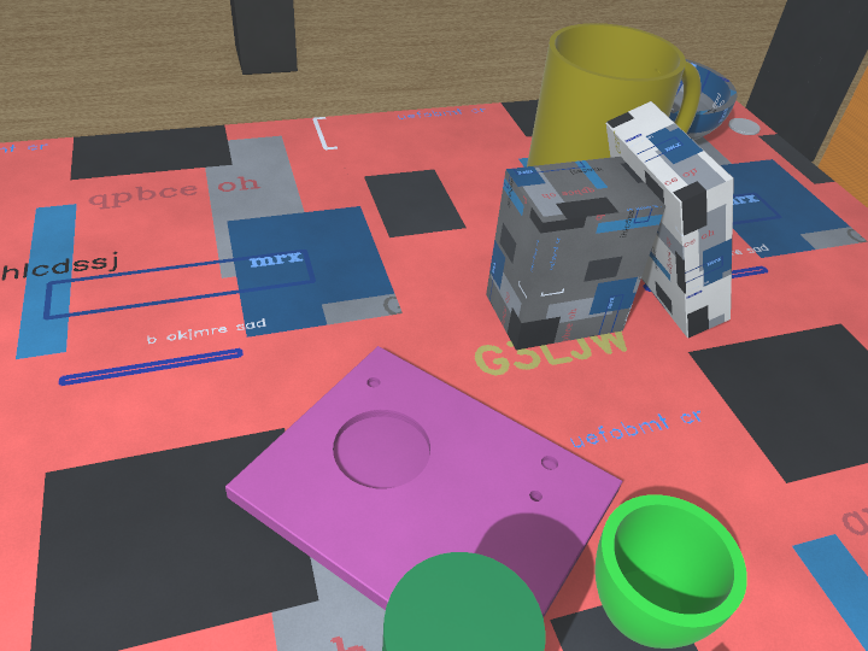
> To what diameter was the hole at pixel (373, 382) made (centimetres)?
0.6
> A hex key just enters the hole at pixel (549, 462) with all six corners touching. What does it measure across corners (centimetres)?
0.7
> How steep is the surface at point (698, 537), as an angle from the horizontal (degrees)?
85
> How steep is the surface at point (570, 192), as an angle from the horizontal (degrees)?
0
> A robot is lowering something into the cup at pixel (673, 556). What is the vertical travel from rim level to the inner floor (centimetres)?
3.4
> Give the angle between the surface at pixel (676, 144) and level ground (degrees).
22
